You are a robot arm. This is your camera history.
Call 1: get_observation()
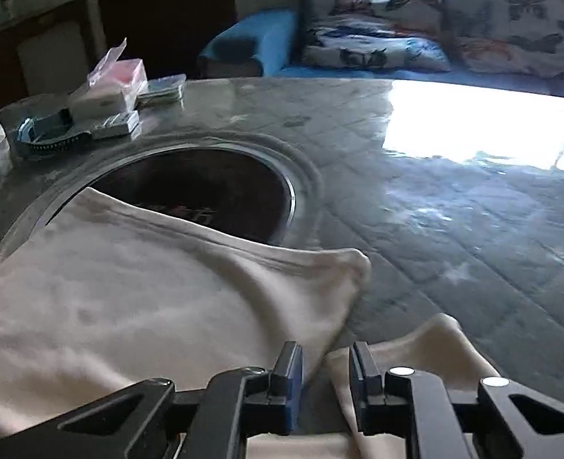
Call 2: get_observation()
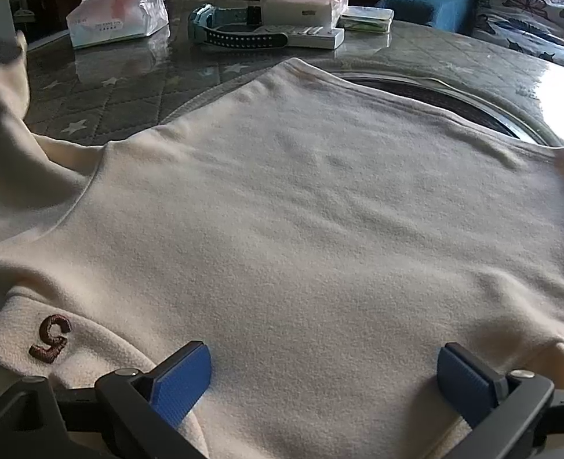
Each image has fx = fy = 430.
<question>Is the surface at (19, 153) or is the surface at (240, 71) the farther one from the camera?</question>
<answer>The surface at (240, 71).</answer>
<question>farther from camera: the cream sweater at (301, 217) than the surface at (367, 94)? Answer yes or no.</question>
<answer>No.</answer>
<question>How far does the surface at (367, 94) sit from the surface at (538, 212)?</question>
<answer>177 mm.</answer>
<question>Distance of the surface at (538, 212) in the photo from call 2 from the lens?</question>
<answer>226 mm.</answer>
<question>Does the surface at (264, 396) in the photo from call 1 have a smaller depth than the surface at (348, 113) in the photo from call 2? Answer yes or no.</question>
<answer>Yes.</answer>
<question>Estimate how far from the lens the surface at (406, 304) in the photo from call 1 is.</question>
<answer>257 mm.</answer>
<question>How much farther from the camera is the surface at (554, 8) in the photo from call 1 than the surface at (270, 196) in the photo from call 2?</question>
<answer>1216 mm.</answer>
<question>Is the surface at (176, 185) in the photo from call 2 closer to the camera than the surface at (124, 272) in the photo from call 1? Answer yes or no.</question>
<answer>Yes.</answer>
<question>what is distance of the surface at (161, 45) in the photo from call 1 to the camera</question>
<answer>2420 mm.</answer>
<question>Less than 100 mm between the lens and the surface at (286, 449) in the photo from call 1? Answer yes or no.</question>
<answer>No.</answer>
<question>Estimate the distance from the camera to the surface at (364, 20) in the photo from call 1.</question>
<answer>1709 mm.</answer>
